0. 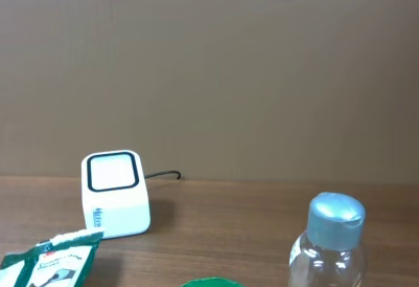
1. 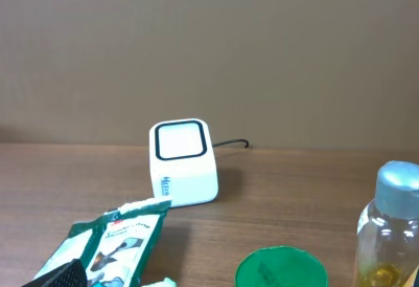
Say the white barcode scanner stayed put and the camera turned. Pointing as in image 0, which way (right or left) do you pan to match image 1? Left.
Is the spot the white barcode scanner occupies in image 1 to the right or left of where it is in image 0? Right.
